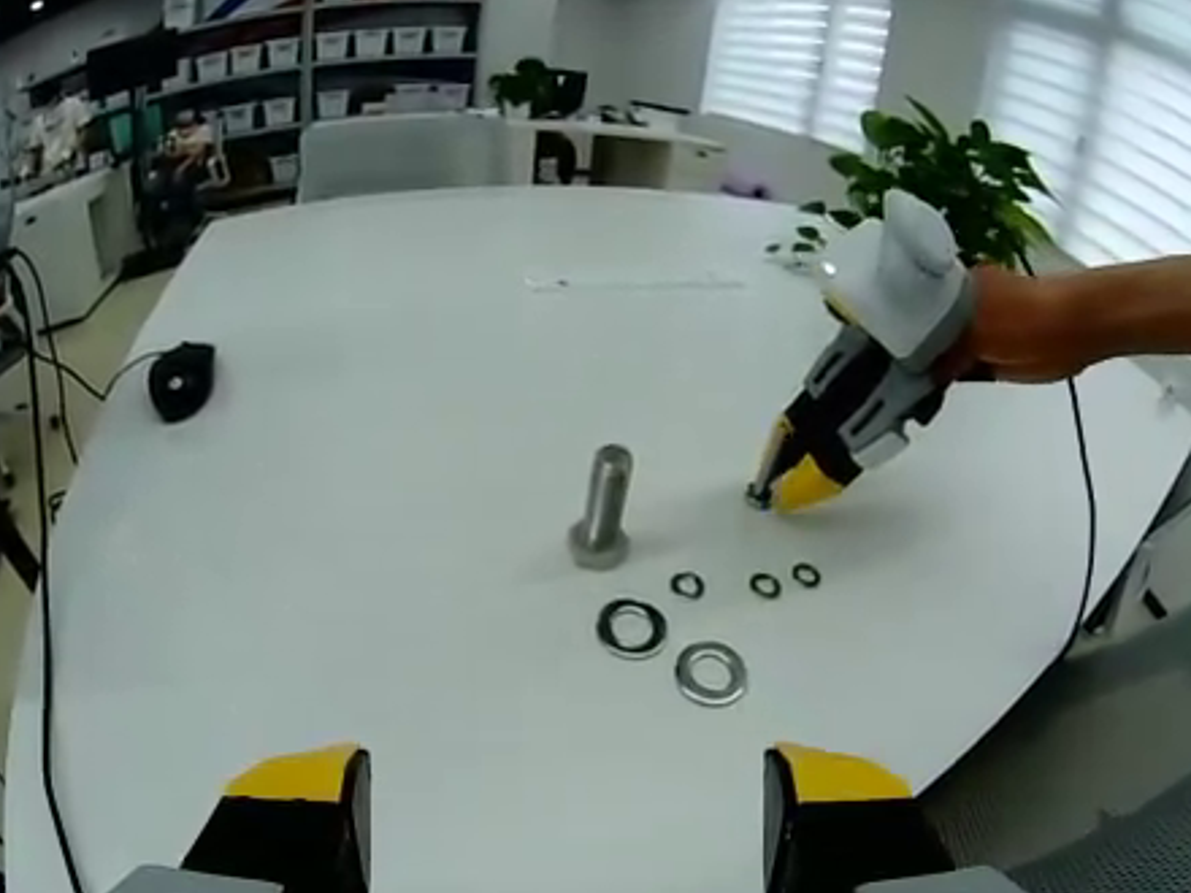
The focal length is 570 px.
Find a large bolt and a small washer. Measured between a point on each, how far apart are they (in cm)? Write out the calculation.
Large bolt: at (596, 534), depth ≈ 30.3 cm
Small washer: at (615, 607), depth ≈ 29.3 cm
Gap in the image plane ≈ 3.9 cm
Depth gap = 30.3 - 29.3 = 1.0 cm
Total distance = √(gap in the image plane² + depth gap²) = √(3.9² + 1.0²) = 4.0 cm
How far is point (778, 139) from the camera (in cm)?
266.9
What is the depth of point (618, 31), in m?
3.197
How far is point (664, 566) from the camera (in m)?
0.317
